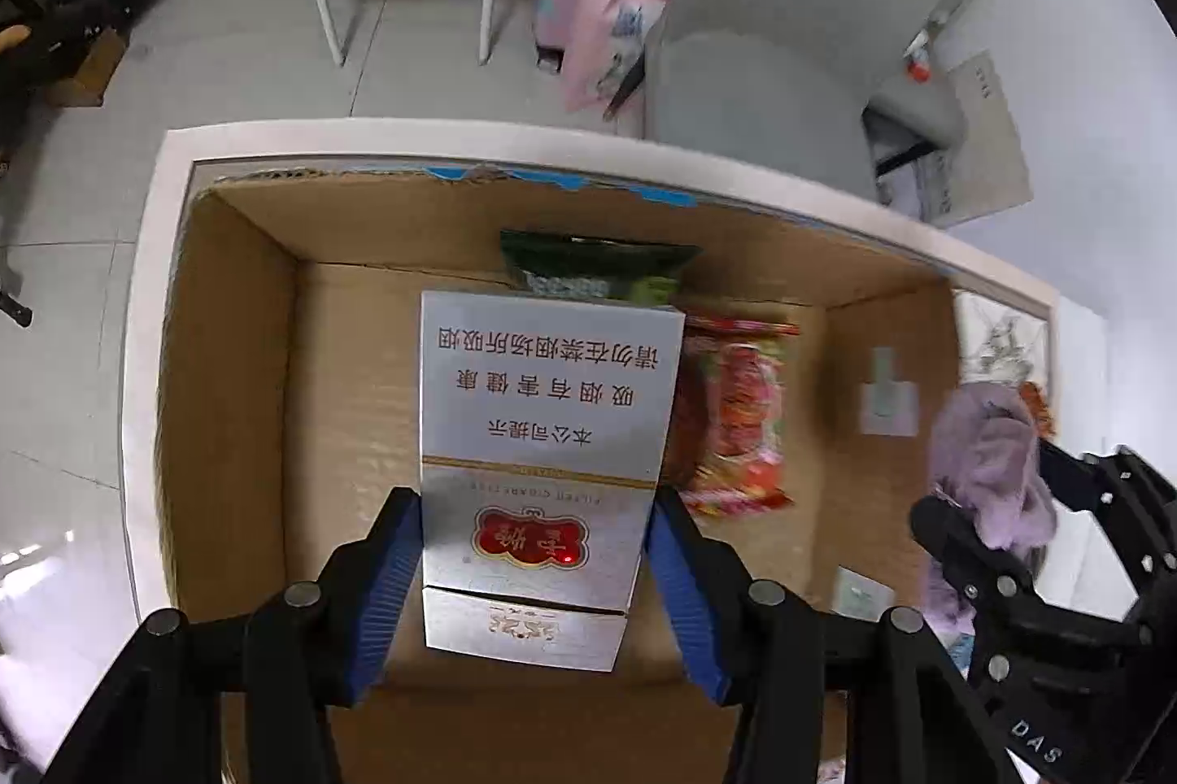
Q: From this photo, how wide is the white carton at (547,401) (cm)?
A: The span of the white carton at (547,401) from edge to edge is 4.8 centimetres.
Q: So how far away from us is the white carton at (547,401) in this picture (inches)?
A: From the viewpoint of this photo, the white carton at (547,401) is 3.7 inches away.
